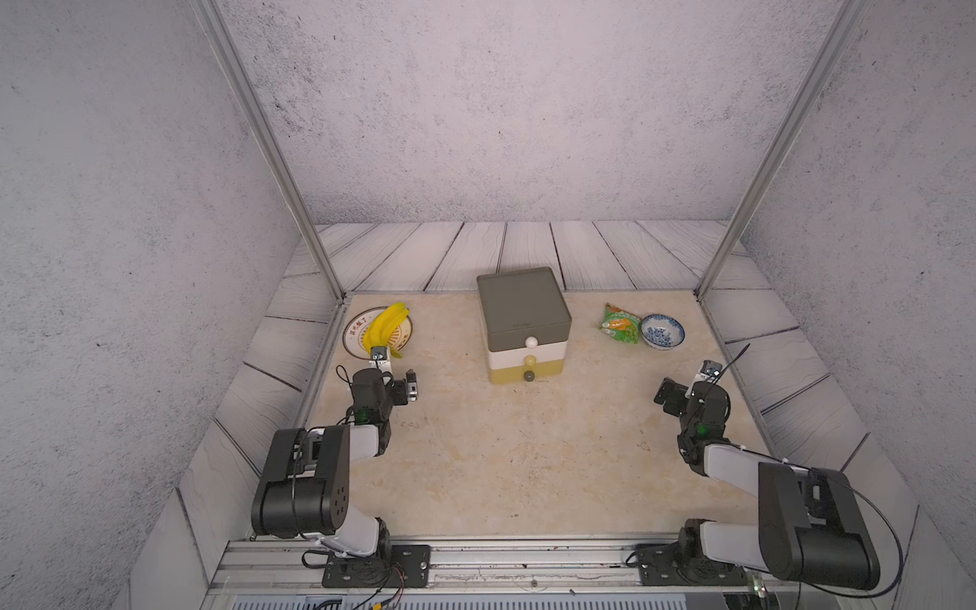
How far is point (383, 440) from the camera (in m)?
0.711
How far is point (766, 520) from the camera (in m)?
0.463
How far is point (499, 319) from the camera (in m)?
0.886
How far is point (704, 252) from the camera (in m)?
1.167
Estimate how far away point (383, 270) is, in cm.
120.9
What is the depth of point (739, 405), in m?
0.990
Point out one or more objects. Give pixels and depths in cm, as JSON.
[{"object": "white middle drawer", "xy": [546, 353], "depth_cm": 94.5}, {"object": "yellow bottom drawer", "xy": [530, 372], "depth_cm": 99.8}, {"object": "grey top drawer", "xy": [522, 308], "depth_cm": 91.1}, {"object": "green snack packet", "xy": [620, 325], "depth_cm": 108.3}, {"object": "blue white ceramic bowl", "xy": [658, 330], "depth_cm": 111.7}, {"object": "three-tier drawer cabinet", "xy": [525, 314], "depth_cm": 89.6}]
